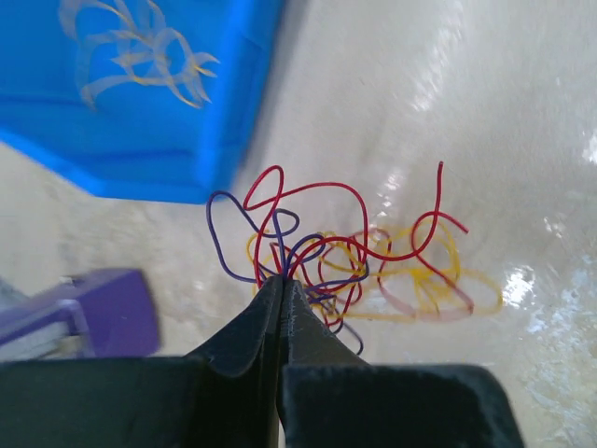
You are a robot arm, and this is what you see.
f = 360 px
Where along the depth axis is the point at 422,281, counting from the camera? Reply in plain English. The distance between the lens and the point at 422,281 is 254 millimeters.
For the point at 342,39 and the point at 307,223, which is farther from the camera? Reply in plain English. From the camera's viewpoint, the farther of the point at 342,39 and the point at 307,223 is the point at 307,223.
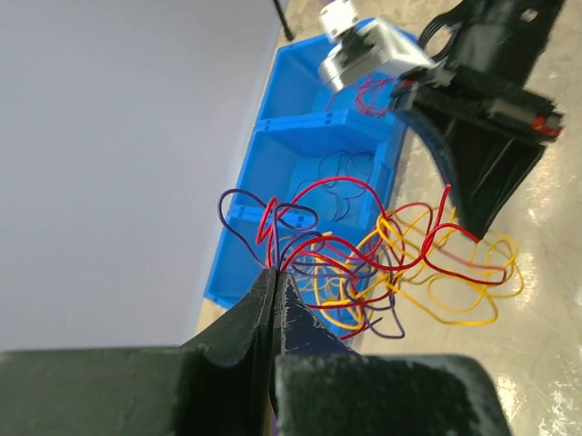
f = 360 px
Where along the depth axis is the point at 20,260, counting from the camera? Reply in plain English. The distance between the lens and the point at 20,260 is 581 millimeters.
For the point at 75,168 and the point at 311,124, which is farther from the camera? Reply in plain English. From the camera's viewpoint, the farther of the point at 75,168 and the point at 311,124 is the point at 75,168.
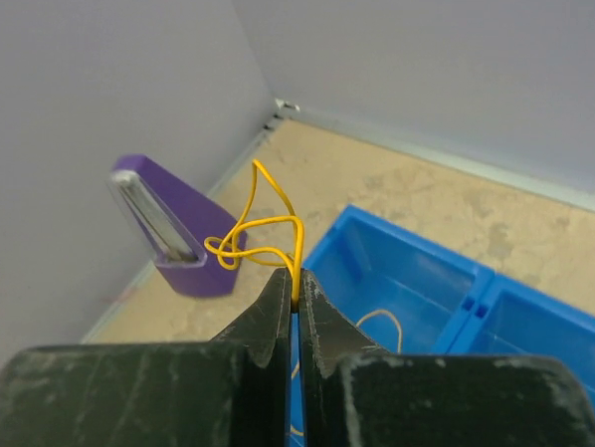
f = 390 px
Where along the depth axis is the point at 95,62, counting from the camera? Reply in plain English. The distance between the lens and the point at 95,62 is 486 millimeters.
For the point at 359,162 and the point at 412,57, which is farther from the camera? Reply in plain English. From the camera's viewpoint, the farther of the point at 359,162 and the point at 412,57 is the point at 359,162.
